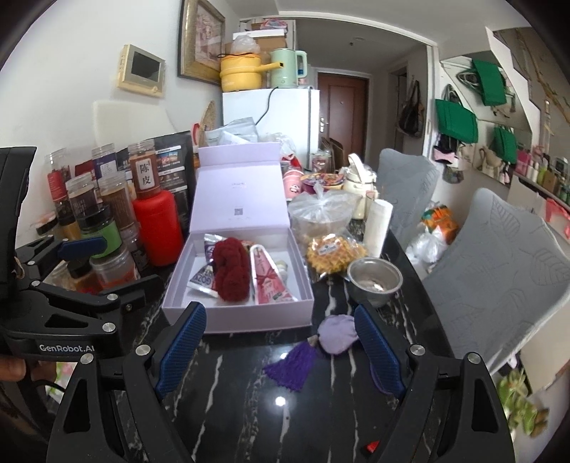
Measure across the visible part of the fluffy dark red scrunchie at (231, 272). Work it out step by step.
True size ≈ 5.5 cm
Edges: (215, 271), (248, 268)
Size in the image = √((248 − 215)² + (271 − 268)²) = 33 px
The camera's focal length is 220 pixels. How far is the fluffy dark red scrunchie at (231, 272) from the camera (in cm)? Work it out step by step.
Distance = focal length × true size / size in the image = 220 × 5.5 / 33 = 36.7 cm
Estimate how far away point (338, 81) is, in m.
2.976
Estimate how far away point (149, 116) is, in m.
0.544
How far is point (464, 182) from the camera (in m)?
1.509
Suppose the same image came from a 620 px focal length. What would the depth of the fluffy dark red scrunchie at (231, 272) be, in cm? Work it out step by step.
Distance = focal length × true size / size in the image = 620 × 5.5 / 33 = 103.3 cm
